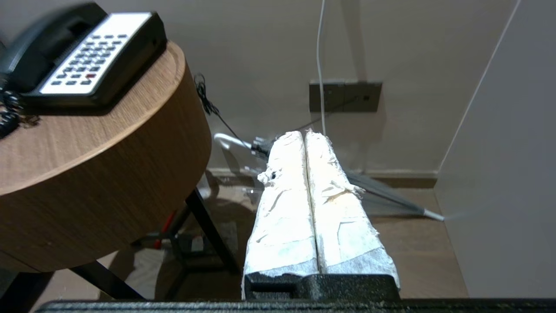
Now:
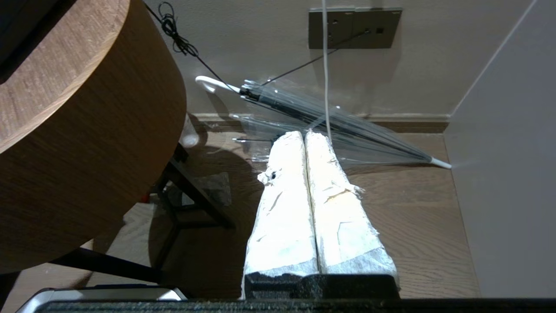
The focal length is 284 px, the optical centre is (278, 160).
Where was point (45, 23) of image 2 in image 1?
[126, 81]
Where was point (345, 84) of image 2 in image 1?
[341, 142]
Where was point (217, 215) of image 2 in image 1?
[226, 255]
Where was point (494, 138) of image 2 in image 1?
[474, 186]
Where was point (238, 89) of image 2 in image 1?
[250, 145]
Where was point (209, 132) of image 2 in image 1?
[221, 186]
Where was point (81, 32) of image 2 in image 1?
[149, 86]
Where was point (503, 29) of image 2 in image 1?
[464, 98]
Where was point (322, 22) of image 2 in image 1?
[320, 91]
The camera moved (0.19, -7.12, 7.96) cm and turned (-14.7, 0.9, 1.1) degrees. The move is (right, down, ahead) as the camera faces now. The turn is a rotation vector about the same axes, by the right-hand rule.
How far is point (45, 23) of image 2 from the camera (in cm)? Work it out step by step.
In image 1: (126, 81)
Lens distortion: small
Without the rotation = (126, 81) rotated by (14.7, -0.9, -1.1) degrees = (100, -3)
Shift in x = 100 − 45 = 55 px
Pixels from centre = 100 − 278 = -178 px
Depth = (focal length × move right − pixels from centre × move ahead) ÷ shift = (284 × 0.19 − (-178) × 7.96) ÷ 55 = (53.96 − (-1416.88)) ÷ 55 = 1470.84 ÷ 55 = 26.7 cm
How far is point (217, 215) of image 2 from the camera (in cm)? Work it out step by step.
In image 1: (226, 255)
Lens distortion: small
Without the rotation = (226, 255) rotated by (14.7, -0.9, -1.1) degrees = (225, 180)
Shift in y = 180 − 215 = -35 px
Pixels from centre = 180 − 160 = 20 px
Depth = (focal length × move down − pixels from centre × move ahead) ÷ shift = (284 × (-7.12) − 20 × 7.96) ÷ (-35) = (-2022.08 − 159.2) ÷ (-35) = -2181.28 ÷ (-35) = 62.3 cm
